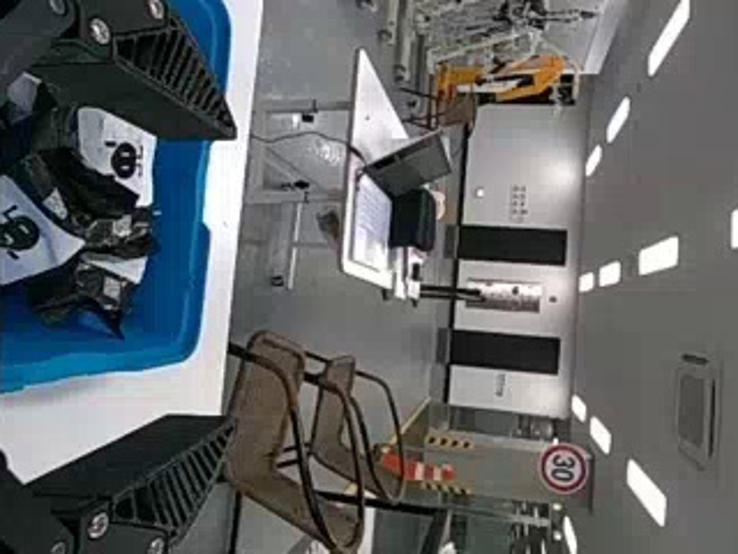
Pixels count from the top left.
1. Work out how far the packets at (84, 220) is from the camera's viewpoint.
1.2 feet
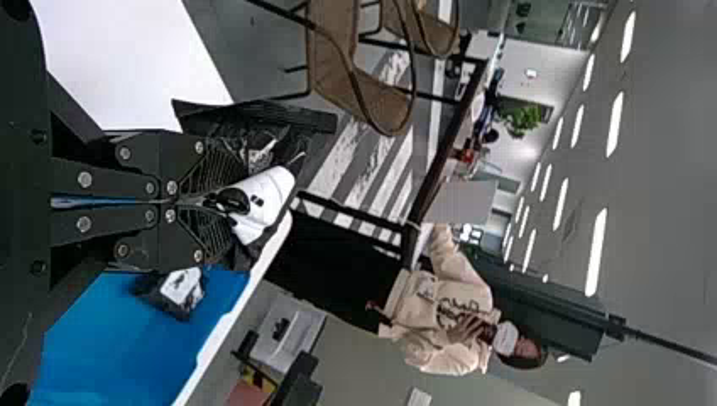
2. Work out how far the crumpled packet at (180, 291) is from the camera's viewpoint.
1.7 feet
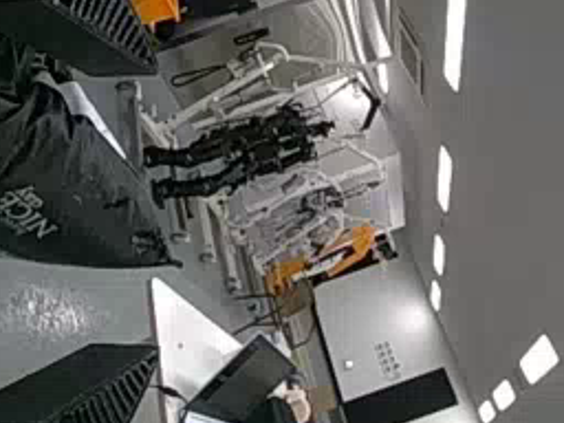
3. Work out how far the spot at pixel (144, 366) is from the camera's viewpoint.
0.5 feet
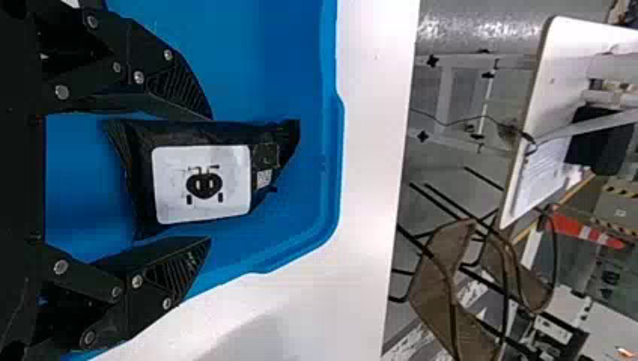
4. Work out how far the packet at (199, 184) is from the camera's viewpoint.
0.7 feet
